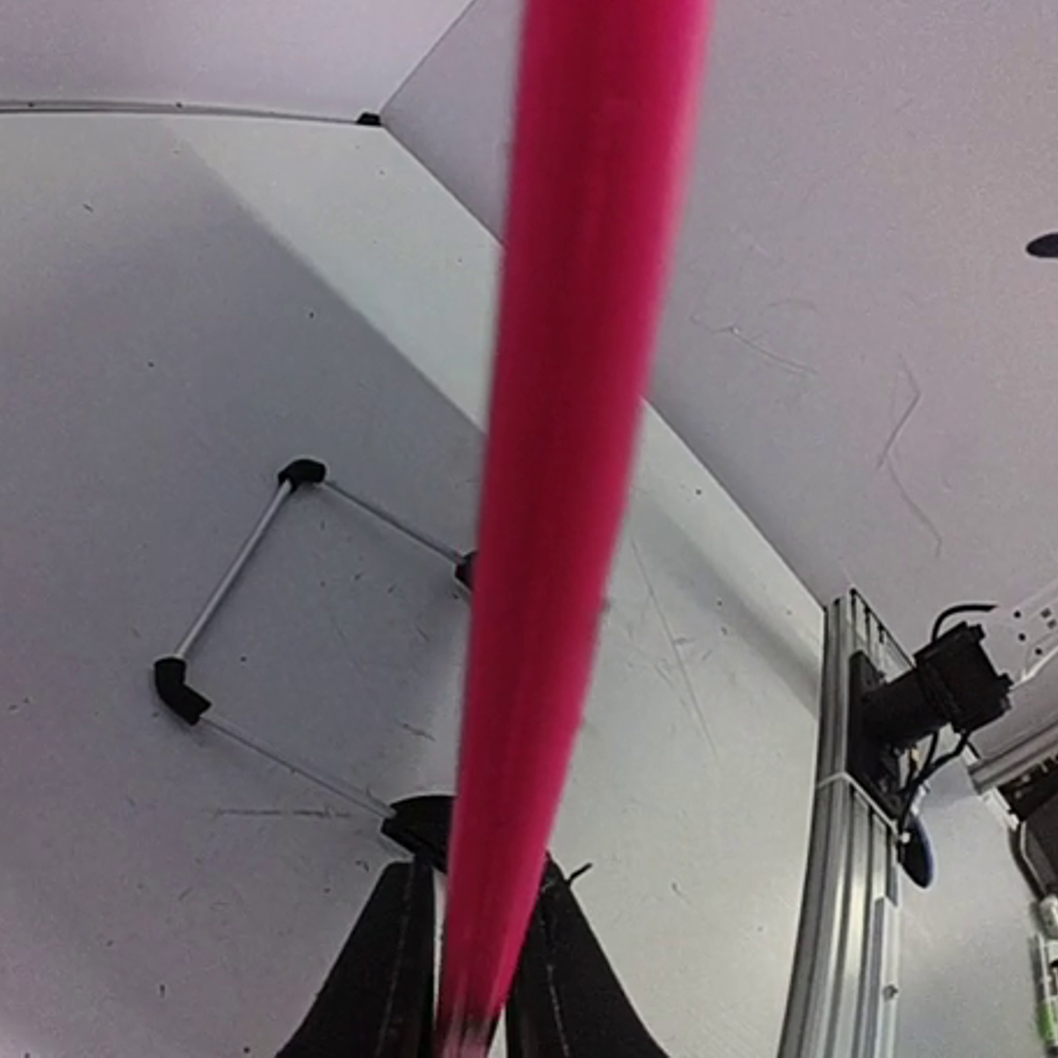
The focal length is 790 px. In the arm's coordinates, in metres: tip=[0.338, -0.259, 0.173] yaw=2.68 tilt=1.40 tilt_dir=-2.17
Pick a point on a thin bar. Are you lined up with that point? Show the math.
Thin bar: at (284, 488)
Going straight down, the gripper lands at: (121, 1029)
Gap right in the image ≈ 0.005 m
Gap up in the image ≈ 0.252 m
Image right, in the arm's axes = (cos(yaw), sin(yaw)) = (cos(2.68), sin(2.68)) = (-0.895, 0.445)
Image up, in the arm's axes = (-sin(yaw), cos(yaw)) = (-0.445, -0.895)
Move = gap right × image right + gap up × image up = 0.005 × (-0.895, 0.445) + 0.252 × (-0.445, -0.895) = (-0.117, -0.223) m
Goal = tip + move = (0.338, -0.259) + (-0.117, -0.223) = (0.221, -0.482) m
Distance to move = √((-0.117)² + (-0.223)²) = 0.252 m
Lined up (within 0.02 m)? 0.252 ≥ 0.02, so no
